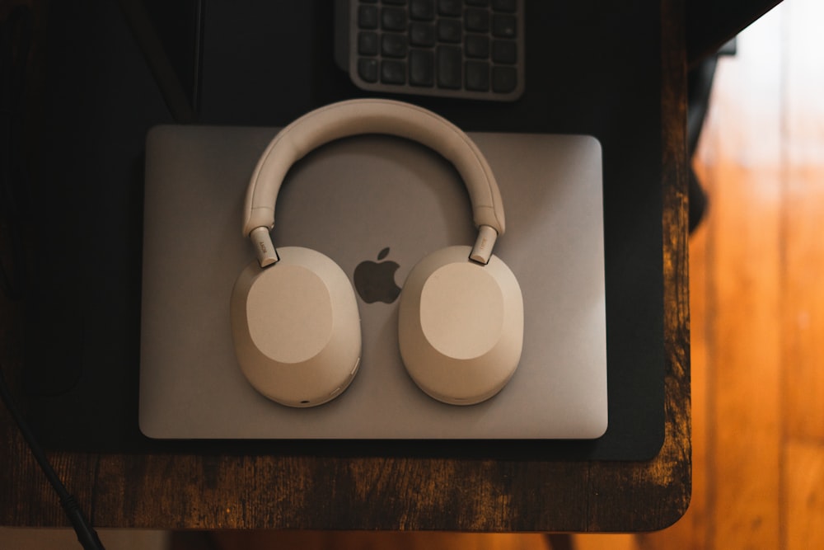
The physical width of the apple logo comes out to 3.4 cm.
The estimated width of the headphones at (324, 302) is 18.2 cm.
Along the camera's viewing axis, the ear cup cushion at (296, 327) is 60.9 cm out.
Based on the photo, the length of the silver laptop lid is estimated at 30.8 cm.
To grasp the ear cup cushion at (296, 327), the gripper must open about 7.9 cm.
